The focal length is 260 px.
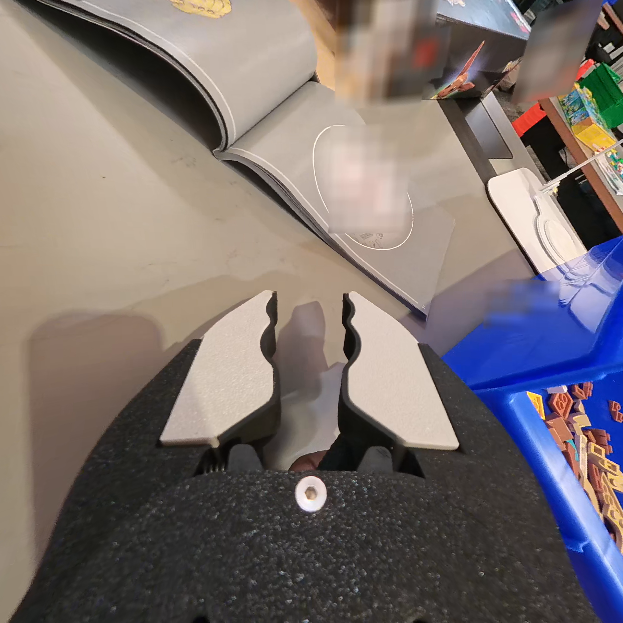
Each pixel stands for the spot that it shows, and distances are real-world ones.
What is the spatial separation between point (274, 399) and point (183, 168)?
0.157 m

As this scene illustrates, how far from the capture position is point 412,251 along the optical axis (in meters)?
0.222

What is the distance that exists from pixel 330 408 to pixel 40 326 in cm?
14.2

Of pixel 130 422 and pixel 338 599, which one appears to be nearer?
pixel 338 599

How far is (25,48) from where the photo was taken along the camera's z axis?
0.464 ft

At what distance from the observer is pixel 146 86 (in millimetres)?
166

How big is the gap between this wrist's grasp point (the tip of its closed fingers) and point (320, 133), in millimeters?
139

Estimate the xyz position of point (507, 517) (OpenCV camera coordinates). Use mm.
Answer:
(38, 40, 51)

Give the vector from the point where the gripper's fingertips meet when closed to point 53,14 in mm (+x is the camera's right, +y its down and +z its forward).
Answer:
(-151, -166, 9)

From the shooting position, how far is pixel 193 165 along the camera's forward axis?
163mm

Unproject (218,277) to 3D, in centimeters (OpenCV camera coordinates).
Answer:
(-5.3, -1.9, 14.9)

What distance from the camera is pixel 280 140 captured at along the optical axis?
18.0cm

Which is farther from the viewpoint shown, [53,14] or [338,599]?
[53,14]

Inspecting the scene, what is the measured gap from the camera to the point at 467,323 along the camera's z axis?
0.229 metres

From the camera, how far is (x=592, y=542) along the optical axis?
0.318 ft

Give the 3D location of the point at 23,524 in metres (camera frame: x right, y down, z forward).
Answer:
(-0.101, 0.075, 0.092)

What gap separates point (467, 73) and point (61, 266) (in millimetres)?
446

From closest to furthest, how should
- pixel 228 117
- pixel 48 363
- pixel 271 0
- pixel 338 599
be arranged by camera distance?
pixel 338 599 → pixel 48 363 → pixel 228 117 → pixel 271 0

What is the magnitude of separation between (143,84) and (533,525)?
0.865ft

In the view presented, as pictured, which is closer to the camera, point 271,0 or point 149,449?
point 149,449

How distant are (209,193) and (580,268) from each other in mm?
296

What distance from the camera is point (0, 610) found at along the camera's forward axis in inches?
3.33

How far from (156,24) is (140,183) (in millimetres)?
86

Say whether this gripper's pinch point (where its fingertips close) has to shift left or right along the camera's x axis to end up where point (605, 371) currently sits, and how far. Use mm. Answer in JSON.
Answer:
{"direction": "right", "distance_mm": 92}

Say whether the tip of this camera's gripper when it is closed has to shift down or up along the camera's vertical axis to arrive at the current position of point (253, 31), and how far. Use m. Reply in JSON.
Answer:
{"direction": "up", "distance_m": 0.174}

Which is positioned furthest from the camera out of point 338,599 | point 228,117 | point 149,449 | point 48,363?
point 228,117

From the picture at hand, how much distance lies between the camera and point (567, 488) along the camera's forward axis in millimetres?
100
